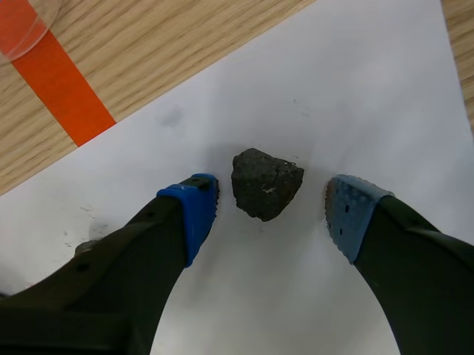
For the dark mineral, the width is 2.4 centimeters.
Straight-line distance, the dark mineral at (266, 183) to the white paper at (355, 89): 4.5 centimeters.
